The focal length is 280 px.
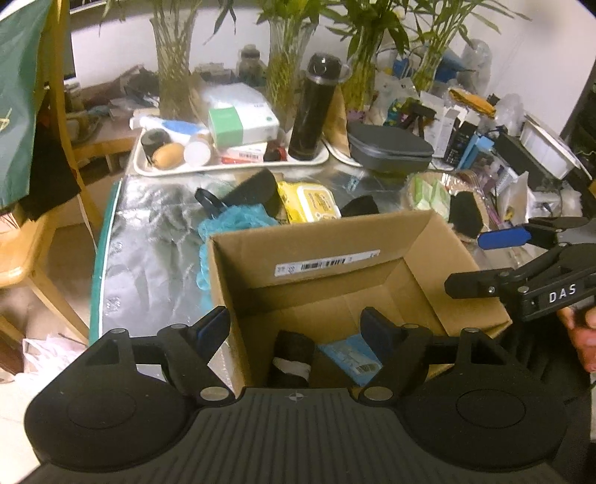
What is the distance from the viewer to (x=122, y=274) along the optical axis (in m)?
0.35

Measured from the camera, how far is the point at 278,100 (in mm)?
590

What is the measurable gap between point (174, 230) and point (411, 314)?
38.2cm

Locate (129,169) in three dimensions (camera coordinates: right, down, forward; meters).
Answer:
(-0.343, -0.160, 0.476)

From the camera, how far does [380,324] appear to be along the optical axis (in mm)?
115

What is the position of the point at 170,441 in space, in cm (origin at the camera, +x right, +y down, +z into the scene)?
(-2.5, 3.9, 4.1)

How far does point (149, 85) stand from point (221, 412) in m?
0.93

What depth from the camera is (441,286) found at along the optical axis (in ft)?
0.97

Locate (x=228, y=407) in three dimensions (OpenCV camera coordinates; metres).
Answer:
(-0.016, 0.037, 0.054)

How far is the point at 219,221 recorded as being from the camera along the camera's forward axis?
1.072ft

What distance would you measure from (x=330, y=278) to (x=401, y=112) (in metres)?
0.61

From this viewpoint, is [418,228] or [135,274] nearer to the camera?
[418,228]

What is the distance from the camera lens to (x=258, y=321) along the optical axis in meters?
0.34

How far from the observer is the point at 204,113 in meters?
0.53

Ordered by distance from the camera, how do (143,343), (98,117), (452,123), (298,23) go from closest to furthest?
(143,343), (298,23), (452,123), (98,117)

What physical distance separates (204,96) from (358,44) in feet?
1.36

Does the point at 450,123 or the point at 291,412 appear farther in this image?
the point at 450,123

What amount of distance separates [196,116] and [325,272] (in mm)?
499

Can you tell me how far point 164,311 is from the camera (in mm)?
331

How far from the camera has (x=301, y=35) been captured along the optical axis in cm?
46.5

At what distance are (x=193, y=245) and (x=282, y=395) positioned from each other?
0.38 meters

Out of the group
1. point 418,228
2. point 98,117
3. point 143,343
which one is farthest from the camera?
point 98,117

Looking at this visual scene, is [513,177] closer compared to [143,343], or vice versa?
[143,343]
